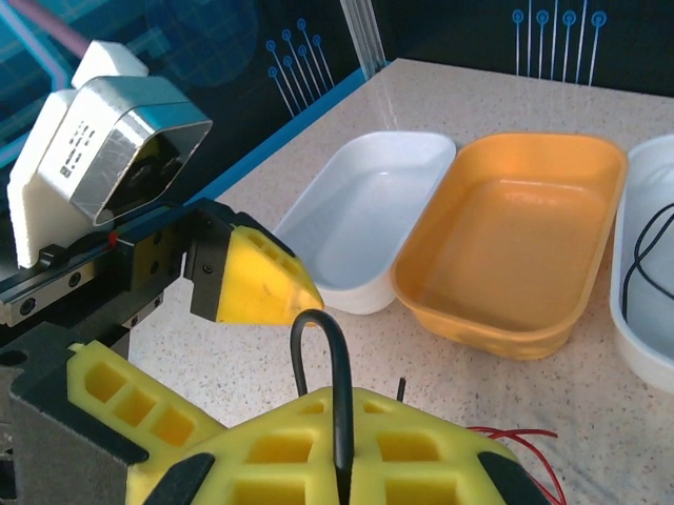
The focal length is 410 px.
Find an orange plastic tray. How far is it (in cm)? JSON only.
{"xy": [497, 263], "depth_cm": 42.2}
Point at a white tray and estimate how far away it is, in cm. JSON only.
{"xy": [350, 223], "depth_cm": 53.8}
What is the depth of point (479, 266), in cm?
42.7
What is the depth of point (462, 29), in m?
0.66
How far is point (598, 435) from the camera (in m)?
0.30
